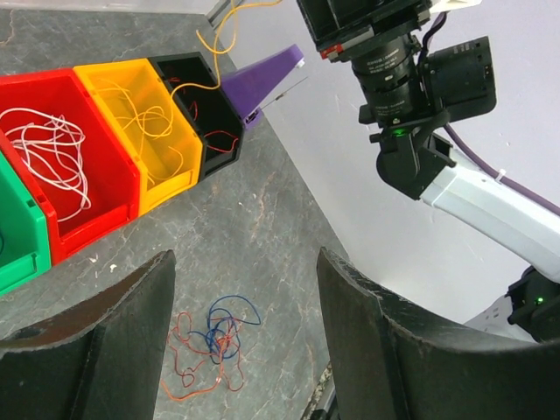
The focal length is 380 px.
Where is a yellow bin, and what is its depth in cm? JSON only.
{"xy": [125, 87], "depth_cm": 52.3}
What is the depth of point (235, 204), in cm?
65.3
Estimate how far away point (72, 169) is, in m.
0.456
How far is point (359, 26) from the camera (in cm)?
32.7
